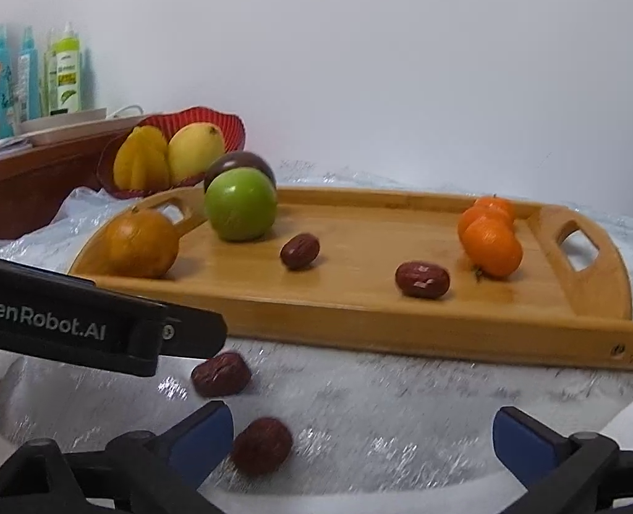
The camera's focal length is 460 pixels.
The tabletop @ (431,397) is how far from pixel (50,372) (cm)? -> Approximately 20.4 cm.
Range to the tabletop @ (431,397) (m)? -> That's 0.196 m.
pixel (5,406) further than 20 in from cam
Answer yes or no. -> no
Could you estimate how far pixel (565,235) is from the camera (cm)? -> About 34.0 cm.
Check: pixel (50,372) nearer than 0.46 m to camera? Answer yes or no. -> yes
